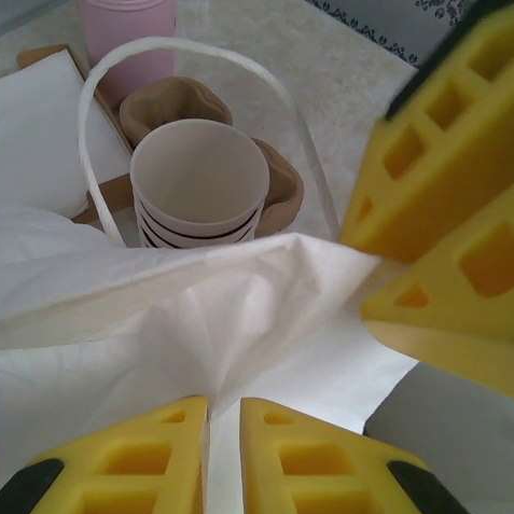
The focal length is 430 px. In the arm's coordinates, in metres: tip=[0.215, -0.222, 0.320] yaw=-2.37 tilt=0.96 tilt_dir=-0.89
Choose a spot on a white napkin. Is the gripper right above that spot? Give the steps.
White napkin: at (208, 323)
Spot straight below the gripper: (178, 471)
Offset right in the picture ≈ -0.004 m
Offset up in the picture ≈ 0.025 m
Picture right, in the arm's axes = (cos(yaw), sin(yaw)) = (cos(-2.37), sin(-2.37)) = (-0.717, -0.697)
Picture up, in the arm's axes = (-sin(yaw), cos(yaw)) = (0.697, -0.717)
Move = offset right * picture right + offset up * picture up = -0.004 * (-0.717, -0.697) + 0.025 * (0.697, -0.717) = (0.020, -0.015) m
New position = tip + move = (0.215, -0.222) + (0.020, -0.015) = (0.235, -0.237) m
Length of the move = sqrt(0.020^2 + (-0.015)^2) = 0.025 m
Lined up (within 0.02 m)? 0.025 >= 0.02, so no
